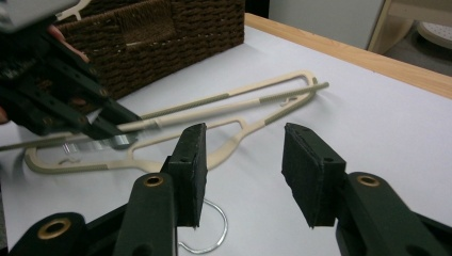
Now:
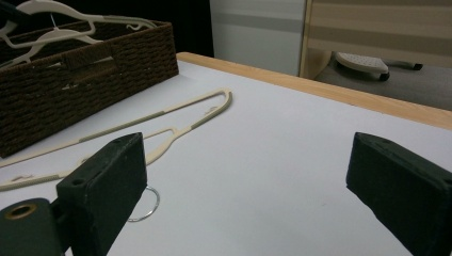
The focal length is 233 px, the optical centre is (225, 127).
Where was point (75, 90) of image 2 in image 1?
[127, 57]
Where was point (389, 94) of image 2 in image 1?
out of view
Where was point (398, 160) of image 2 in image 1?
on the gripper
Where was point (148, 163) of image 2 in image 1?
[211, 167]
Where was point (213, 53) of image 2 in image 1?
[268, 14]
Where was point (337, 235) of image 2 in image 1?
out of view
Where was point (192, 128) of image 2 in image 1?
[266, 123]
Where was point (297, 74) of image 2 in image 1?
[366, 47]
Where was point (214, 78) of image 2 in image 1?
[289, 53]
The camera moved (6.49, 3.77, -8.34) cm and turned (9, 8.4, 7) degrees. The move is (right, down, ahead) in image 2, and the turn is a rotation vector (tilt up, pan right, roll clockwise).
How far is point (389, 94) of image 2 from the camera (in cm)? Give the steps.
Same point in image 1: out of view, so can't triangulate
Depth: about 149.1 cm
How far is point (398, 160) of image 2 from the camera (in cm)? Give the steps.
Same point in image 1: it moves with the camera, so can't triangulate
Depth: about 7.3 cm
